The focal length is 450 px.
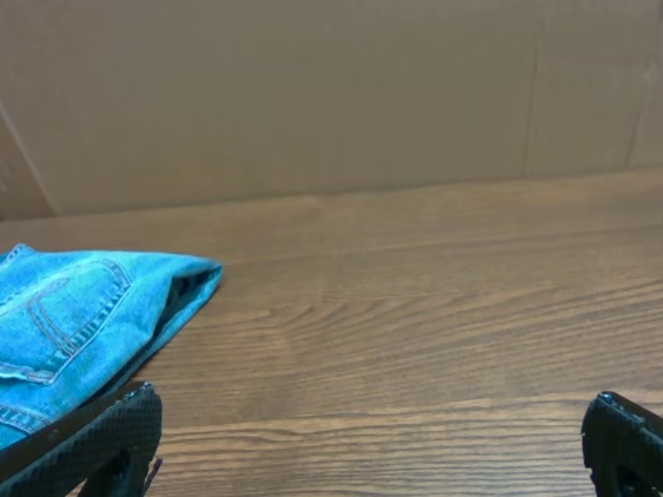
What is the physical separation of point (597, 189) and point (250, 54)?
0.458 metres

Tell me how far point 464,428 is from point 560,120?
1.471 feet

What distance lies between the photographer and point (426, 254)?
0.457 meters

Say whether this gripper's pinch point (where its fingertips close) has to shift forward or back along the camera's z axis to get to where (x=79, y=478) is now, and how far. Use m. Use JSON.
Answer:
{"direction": "back", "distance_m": 0.020}

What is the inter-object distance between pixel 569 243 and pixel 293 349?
0.978 ft

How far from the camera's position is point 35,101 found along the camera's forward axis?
589 millimetres

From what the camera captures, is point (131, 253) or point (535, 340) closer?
point (535, 340)

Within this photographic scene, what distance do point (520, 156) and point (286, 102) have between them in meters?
0.314

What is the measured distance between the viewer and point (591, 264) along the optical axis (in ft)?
1.330

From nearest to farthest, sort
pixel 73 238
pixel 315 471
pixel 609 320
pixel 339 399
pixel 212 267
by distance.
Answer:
pixel 315 471, pixel 339 399, pixel 609 320, pixel 212 267, pixel 73 238

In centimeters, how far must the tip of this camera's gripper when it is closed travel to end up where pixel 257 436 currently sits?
22.2

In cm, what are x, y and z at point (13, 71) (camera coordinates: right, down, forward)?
(-37.8, -21.2, 57.2)

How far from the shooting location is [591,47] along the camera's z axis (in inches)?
19.98

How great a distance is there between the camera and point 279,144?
59.4cm

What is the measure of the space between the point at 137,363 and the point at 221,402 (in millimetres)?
82

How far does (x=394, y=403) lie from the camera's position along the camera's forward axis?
0.298 meters

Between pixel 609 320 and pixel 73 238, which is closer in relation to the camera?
pixel 609 320

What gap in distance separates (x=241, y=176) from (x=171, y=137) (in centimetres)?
9.7

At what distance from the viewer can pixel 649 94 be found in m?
0.529

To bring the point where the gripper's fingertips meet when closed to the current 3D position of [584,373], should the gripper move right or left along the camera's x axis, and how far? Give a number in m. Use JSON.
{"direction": "right", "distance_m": 0.169}

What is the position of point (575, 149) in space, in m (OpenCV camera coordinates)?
(0.328, -0.133, 0.572)

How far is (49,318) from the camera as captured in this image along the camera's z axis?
0.350m

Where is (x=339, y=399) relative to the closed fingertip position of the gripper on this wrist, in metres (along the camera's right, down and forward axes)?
(-0.003, 0.070, 0.214)

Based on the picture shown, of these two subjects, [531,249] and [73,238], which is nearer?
[531,249]

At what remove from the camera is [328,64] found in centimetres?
53.9

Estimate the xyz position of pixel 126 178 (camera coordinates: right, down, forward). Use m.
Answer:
(-0.275, -0.095, 0.635)

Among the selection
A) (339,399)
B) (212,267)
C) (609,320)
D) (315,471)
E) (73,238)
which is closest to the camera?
(315,471)
